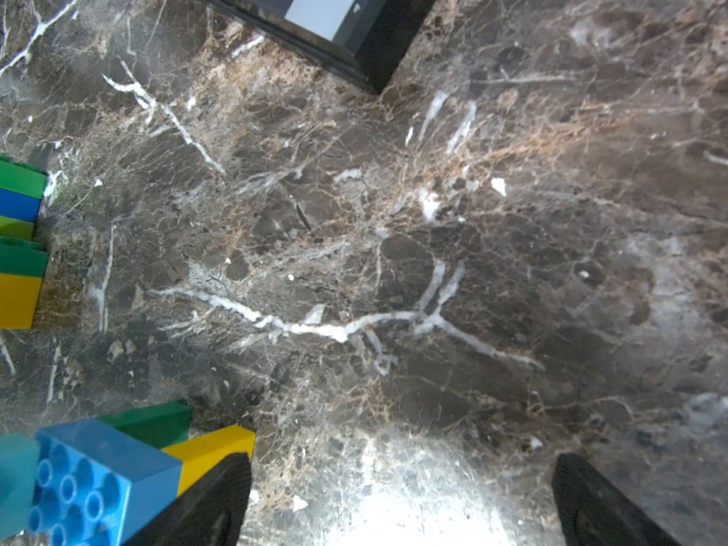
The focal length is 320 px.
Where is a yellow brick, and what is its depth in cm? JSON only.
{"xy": [203, 451], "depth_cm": 14.0}
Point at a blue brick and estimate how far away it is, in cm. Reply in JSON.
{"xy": [107, 480], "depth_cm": 11.3}
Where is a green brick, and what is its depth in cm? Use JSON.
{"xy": [157, 424], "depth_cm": 16.5}
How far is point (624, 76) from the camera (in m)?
0.123
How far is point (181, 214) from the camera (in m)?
0.202
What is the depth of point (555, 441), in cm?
11.7
